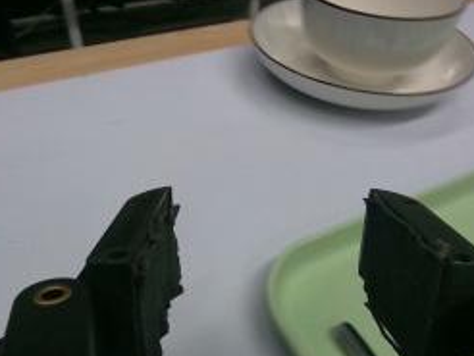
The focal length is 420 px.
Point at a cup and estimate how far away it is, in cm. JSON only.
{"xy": [380, 20], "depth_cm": 26.2}
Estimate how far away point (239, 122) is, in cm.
30.1
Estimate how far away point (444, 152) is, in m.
0.286
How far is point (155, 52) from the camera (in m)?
0.415
